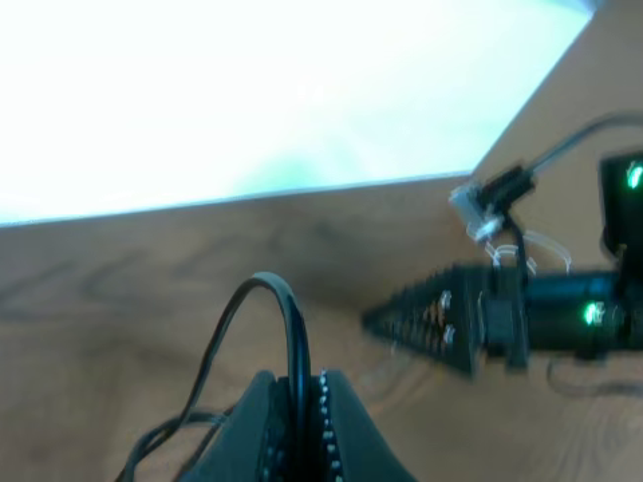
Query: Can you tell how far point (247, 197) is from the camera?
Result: approximately 64.4 cm
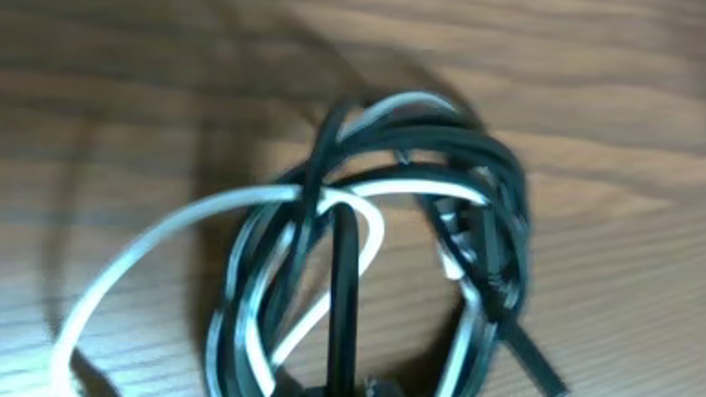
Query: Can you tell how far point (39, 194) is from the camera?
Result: approximately 13.9 cm
